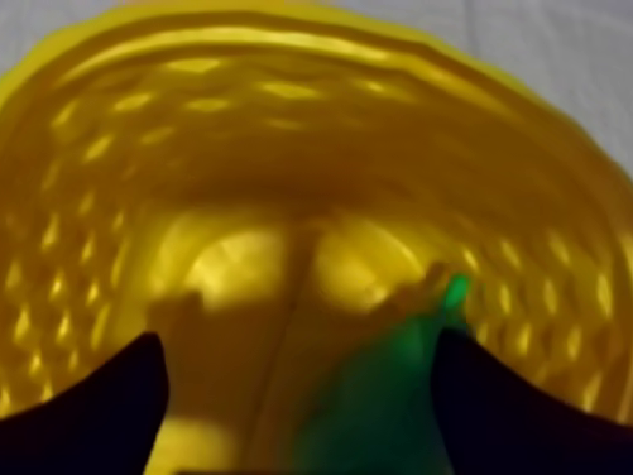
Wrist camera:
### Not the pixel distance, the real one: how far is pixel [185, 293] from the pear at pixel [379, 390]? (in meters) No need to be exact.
Approx. 0.09 m.

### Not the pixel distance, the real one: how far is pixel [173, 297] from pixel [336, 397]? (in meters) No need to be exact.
Approx. 0.08 m.

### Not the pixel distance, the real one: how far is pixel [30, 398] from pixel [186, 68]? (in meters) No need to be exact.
Approx. 0.12 m.

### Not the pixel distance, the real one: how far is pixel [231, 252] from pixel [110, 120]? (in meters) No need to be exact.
Approx. 0.08 m.

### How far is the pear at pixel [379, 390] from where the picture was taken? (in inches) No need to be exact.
Approx. 8 in.

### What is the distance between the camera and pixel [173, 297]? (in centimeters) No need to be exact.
Approx. 19 cm.

